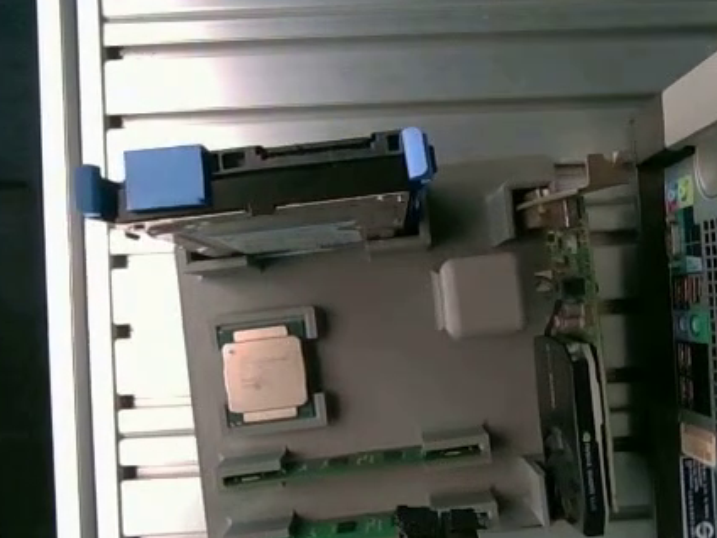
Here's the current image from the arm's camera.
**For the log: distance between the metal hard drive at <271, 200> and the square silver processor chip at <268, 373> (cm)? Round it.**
~15 cm

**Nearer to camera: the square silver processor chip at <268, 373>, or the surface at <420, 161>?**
Pretty sure it's the surface at <420, 161>.

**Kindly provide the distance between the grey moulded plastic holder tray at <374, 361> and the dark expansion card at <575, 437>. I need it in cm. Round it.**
It's about 12 cm.

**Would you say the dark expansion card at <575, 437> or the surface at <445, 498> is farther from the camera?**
Looks like the surface at <445, 498>.

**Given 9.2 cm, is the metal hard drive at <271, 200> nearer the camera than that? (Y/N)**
N.

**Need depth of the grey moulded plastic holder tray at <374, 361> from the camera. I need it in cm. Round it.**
The camera is 37 cm from the grey moulded plastic holder tray at <374, 361>.

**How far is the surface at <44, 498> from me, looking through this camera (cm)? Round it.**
122 cm or so.

